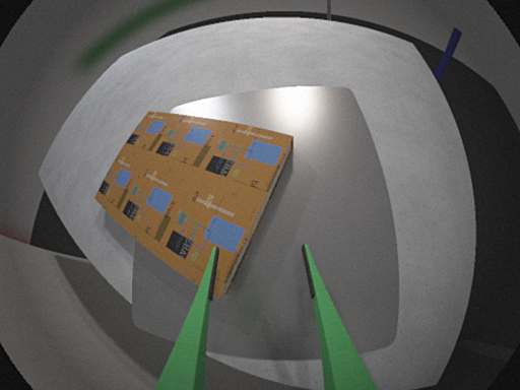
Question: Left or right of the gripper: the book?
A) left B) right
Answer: A) left

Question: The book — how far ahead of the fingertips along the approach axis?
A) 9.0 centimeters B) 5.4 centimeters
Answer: B) 5.4 centimeters

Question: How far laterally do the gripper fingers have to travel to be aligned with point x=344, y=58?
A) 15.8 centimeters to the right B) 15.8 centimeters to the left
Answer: A) 15.8 centimeters to the right

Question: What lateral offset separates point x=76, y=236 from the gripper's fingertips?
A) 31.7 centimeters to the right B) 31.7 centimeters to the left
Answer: B) 31.7 centimeters to the left

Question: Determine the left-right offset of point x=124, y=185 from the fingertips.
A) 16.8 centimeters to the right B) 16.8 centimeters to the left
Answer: B) 16.8 centimeters to the left

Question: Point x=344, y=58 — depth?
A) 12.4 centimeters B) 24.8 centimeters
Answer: B) 24.8 centimeters

